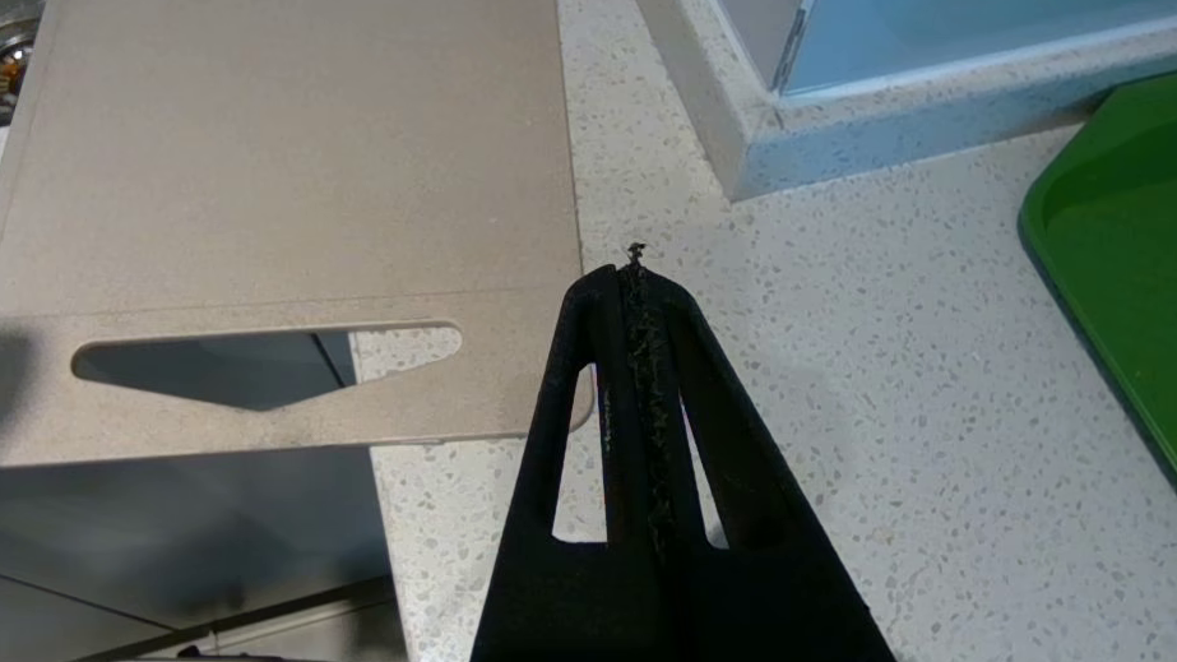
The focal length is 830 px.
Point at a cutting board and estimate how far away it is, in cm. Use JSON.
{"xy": [287, 156], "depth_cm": 37.2}
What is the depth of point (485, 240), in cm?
35.1
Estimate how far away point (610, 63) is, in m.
0.400
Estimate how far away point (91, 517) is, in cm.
60.7
